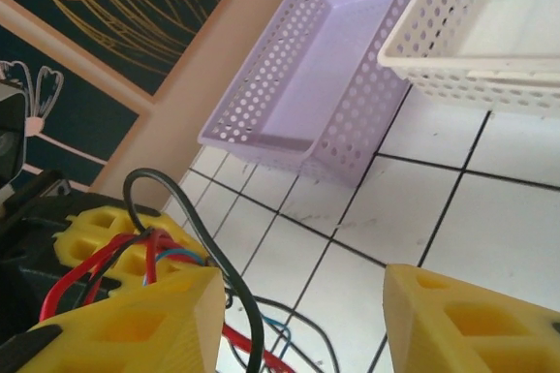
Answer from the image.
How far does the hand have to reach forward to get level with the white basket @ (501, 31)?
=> 31.4 cm
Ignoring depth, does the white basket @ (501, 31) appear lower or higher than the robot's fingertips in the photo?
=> Higher
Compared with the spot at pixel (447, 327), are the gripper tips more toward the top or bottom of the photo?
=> Top
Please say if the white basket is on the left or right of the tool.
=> Right
